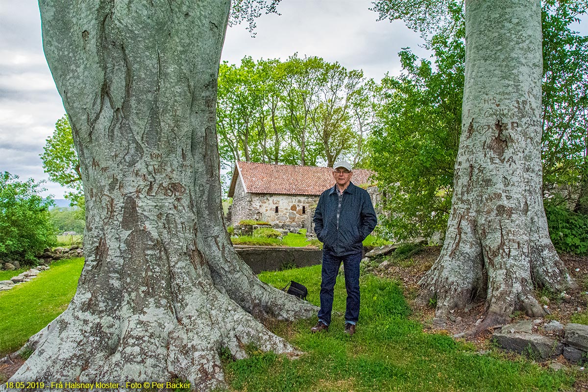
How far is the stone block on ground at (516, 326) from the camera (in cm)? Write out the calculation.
Opposite edges: (502, 327), (532, 327)
Physical span ≈ 31.7 cm
Span in pixels = 532 - 502 = 30 px
Focal length ≈ 350 px
Depth = focal length × physical span / span in pixels = 350 × 31.7 / 30 = 369.8 cm
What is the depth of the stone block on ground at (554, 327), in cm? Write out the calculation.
Opposite edges: (543, 327), (563, 325)
Physical span ≈ 21.0 cm
Span in pixels = √((563 - 543)² + (327 - 325)²) = 20 px
Depth = focal length × physical span / span in pixels = 350 × 21.0 / 20 = 367.5 cm
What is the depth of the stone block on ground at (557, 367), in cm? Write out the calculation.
Opposite edges: (549, 364), (566, 369)
Physical span ≈ 16.0 cm
Span in pixels = √((566 - 549)² + (369 - 364)²) = 18 px
Depth = focal length × physical span / span in pixels = 350 × 16.0 / 18 = 311.1 cm
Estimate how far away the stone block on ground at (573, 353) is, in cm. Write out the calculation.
Opposite edges: (563, 349), (587, 359)
Physical span ≈ 24.2 cm
Span in pixels = √((587 - 563)² + (359 - 349)²) = 26 px
Depth = focal length × physical span / span in pixels = 350 × 24.2 / 26 = 325.8 cm
